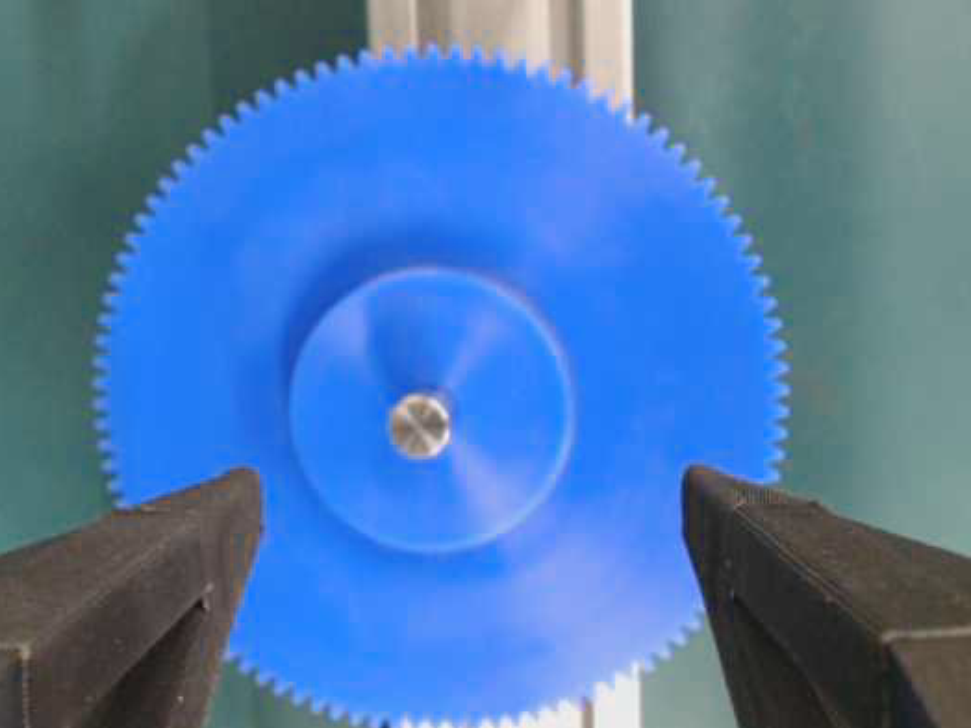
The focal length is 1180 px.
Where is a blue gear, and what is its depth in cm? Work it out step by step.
Location: (449, 226)
Edges: (243, 103), (646, 662)
Size in pixels = √((646 - 243)² + (662 - 103)²) = 689 px
Actual size ≈ 14.8 cm
Depth = focal length · actual size / size in pixels = 1180 · 14.8 / 689 = 25.3 cm
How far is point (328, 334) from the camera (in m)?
0.24
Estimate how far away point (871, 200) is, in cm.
29.6
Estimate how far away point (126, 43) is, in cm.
29.2
